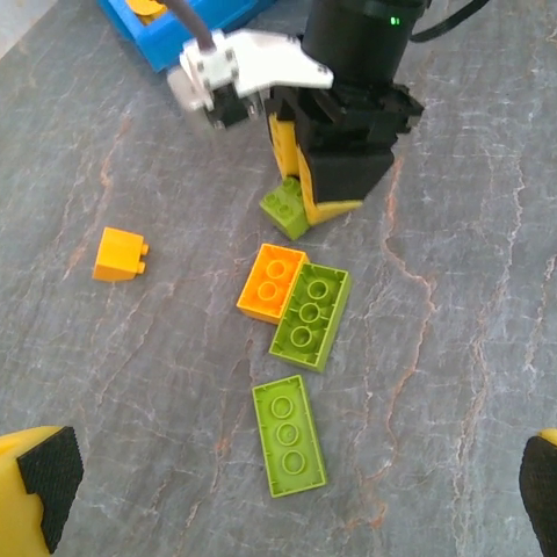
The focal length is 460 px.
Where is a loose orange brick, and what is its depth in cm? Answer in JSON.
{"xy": [272, 282], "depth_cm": 30.0}
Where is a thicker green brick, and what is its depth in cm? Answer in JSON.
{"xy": [311, 317], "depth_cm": 29.5}
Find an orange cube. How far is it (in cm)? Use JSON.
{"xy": [121, 257], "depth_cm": 34.2}
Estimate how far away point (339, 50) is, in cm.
23.6
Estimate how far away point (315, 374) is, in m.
0.290
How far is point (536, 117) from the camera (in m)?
0.326
